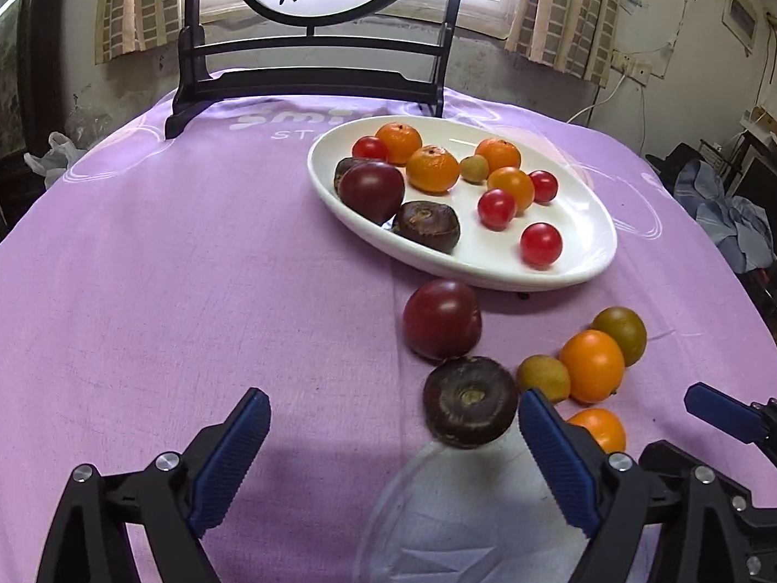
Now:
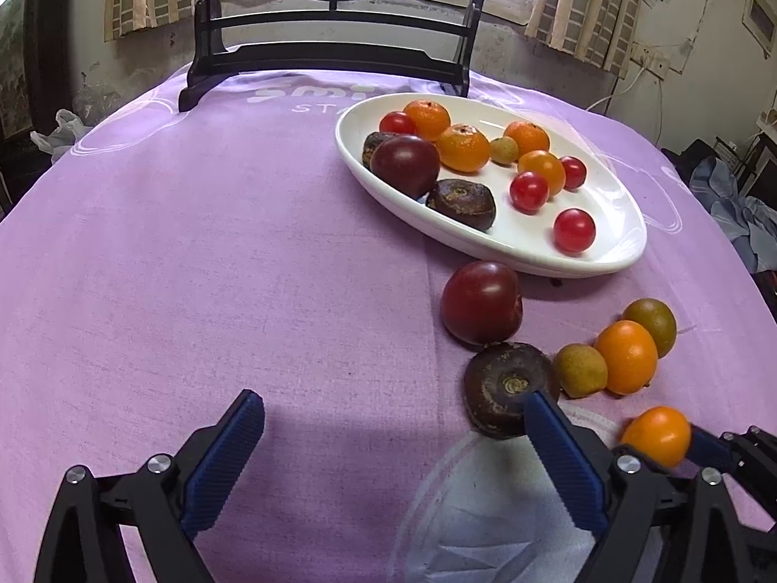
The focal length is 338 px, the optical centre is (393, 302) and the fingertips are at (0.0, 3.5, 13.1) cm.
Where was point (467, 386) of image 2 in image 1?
[426, 399]
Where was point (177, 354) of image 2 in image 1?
[162, 372]
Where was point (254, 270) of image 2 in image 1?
[232, 294]
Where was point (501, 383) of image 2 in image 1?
[458, 395]
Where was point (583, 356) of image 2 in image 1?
[543, 367]
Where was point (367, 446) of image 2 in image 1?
[332, 455]
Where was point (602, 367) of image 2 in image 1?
[564, 377]
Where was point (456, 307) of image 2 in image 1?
[415, 325]
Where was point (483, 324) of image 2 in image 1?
[442, 340]
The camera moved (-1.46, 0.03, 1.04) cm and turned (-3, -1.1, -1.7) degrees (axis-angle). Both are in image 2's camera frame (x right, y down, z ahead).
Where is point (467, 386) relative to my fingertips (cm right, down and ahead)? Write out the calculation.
Match in image 1: (426, 399)
Lens distortion: too large to triangulate
Depth: about 13.3 cm
Right of the camera = (x - centre x) * depth / focal length = (467 - 393) * 13.3 / 338 = 2.9 cm
Down from the camera = (y - centre y) * depth / focal length = (386 - 302) * 13.3 / 338 = 3.3 cm
Offset = (right, down, depth) - fingertips = (2.9, 3.3, 13.3) - (0.0, 3.5, 13.1) = (2.9, -0.2, 0.2) cm
Between the fingers? maybe
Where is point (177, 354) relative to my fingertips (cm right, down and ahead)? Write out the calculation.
Match in image 1: (162, 372)
Lens distortion: too large to triangulate
Depth: about 13.1 cm
Right of the camera: about -9.9 cm
Down from the camera: about 2.4 cm
Offset = (right, down, depth) - fingertips = (-9.9, 2.4, 13.1) - (0.0, 3.5, 13.1) = (-9.9, -1.1, 0.0) cm
Between the fingers? no
